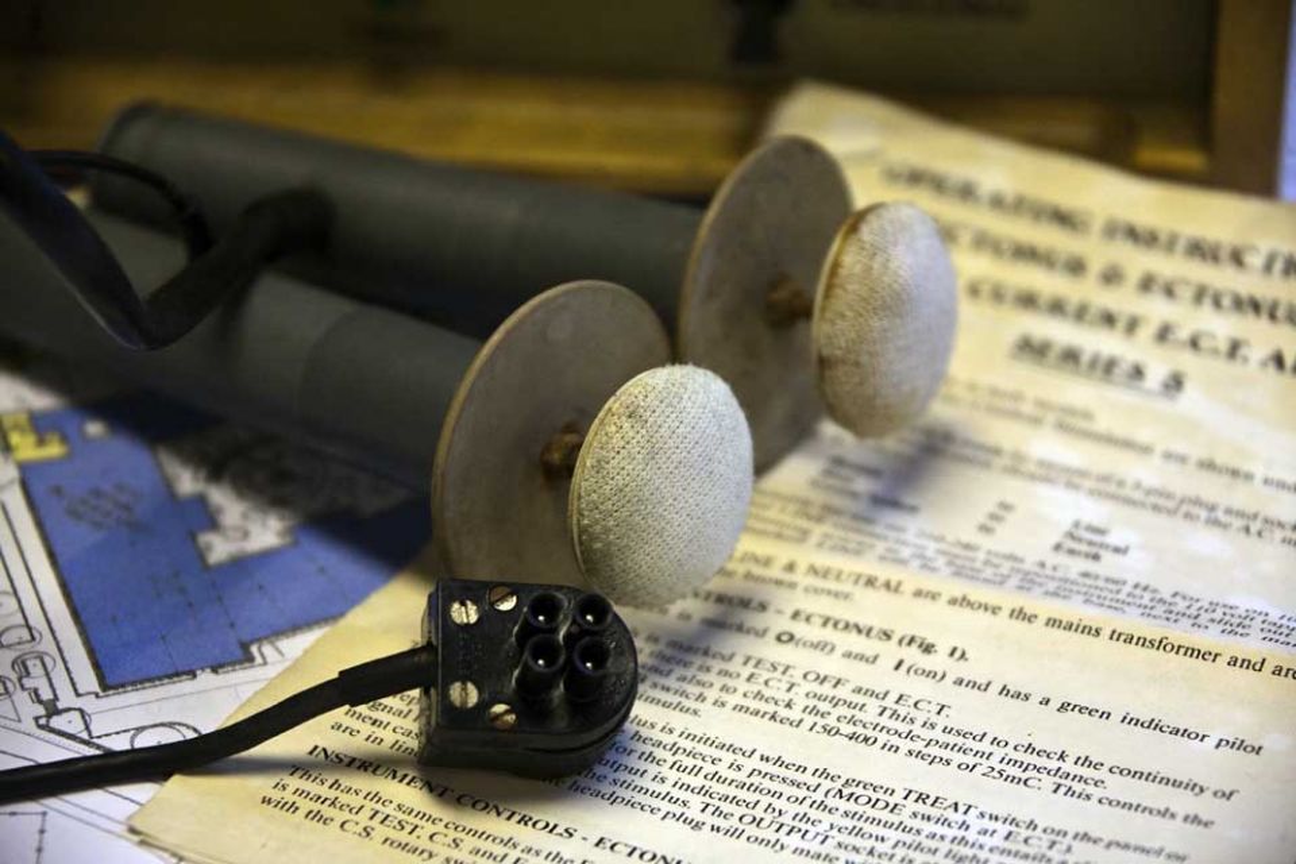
How wide is the grey cylindrical tube at 412,219 from the gripper's point of view? A rough figure will do.
-> 3 centimetres
How wide is the black bakelite plug, for grasping purposes?
Options: 7 centimetres | 4 centimetres | 13 centimetres
-> 4 centimetres
If I drew a straight line from the black bakelite plug at 524,677 to the grey cylindrical tube at 412,219, how long would it be?
Options: 12 centimetres | 8 centimetres
-> 12 centimetres
